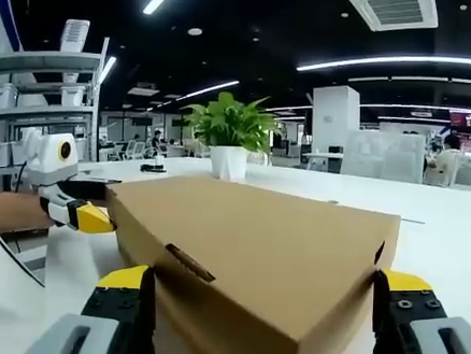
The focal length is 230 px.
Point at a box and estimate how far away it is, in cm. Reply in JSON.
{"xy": [265, 272], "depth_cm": 8.8}
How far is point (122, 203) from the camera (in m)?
0.168
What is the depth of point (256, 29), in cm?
292.1
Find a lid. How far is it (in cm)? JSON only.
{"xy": [284, 254], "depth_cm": 10.4}
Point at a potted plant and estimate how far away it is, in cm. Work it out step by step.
Location: (231, 127)
Endpoints: (207, 146), (274, 118)
Apparent size = √((274 - 207)² + (146 - 118)²) = 73 px
Physical size ≈ 28.0 cm
Distance = focal length · physical size / apparent size = 230 · 28.0 / 73 = 88.2 cm
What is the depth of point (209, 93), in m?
5.497
